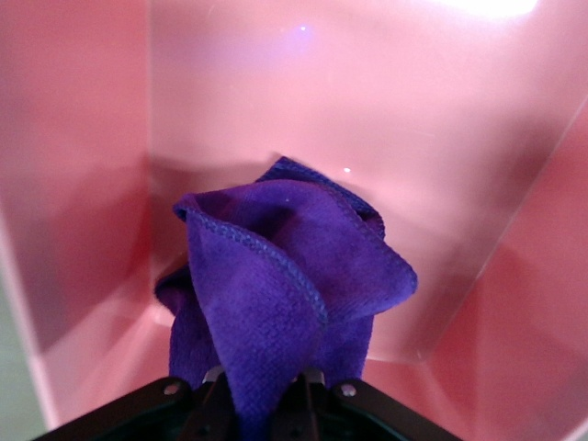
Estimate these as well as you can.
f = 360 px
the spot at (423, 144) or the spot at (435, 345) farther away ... the spot at (435, 345)
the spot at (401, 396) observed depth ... 270 mm
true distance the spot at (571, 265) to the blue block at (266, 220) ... no blue block in this image
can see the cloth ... yep
